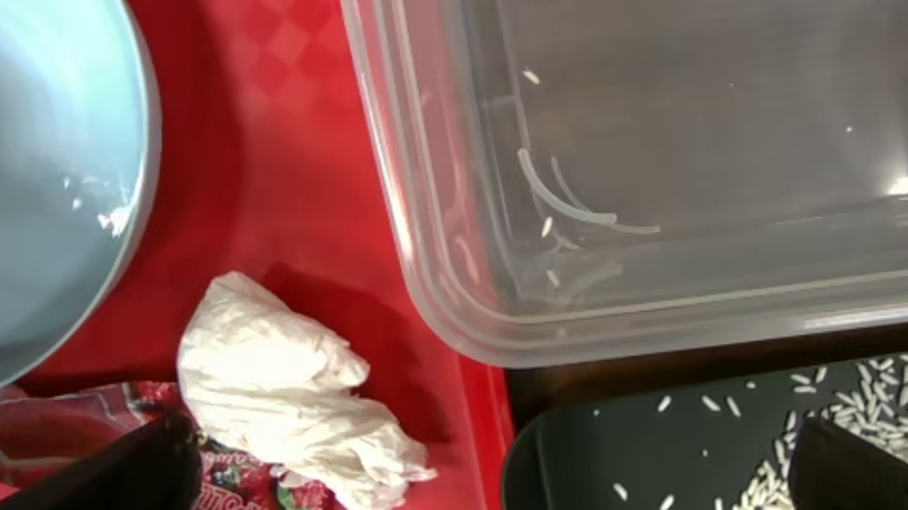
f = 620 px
[request] Determine the physical width of the white tissue wad. Roughly is fine. Don't use digits.
[reply] Forty-two millimetres
[request] Sanity check: how long is the white tissue wad really? Roughly is fine. Don't use digits.
[reply] Eighty-six millimetres
[request] What is the depth value of the white tissue wad? Roughly is fine. Don't use digits.
[reply] One hundred eighty millimetres
